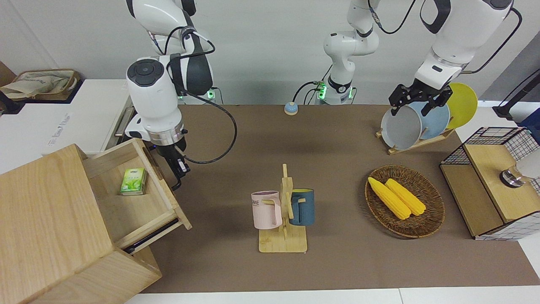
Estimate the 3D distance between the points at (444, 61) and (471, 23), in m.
0.089
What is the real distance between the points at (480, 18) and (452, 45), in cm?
6.6
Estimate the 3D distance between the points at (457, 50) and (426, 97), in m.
0.167
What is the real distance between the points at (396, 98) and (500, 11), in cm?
26.5
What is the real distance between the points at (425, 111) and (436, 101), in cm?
4.0
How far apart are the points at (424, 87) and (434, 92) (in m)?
0.029
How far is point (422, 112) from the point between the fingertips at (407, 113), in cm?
4.3
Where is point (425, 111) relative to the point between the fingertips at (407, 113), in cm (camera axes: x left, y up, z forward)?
-4.4, 0.6, -1.3
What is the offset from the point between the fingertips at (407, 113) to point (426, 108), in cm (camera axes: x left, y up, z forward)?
-4.4, 1.2, -2.1
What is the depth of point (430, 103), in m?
0.714
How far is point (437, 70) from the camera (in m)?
0.580
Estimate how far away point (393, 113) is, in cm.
76.2
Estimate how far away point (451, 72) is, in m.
0.576
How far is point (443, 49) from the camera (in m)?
0.569
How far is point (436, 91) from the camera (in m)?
0.650
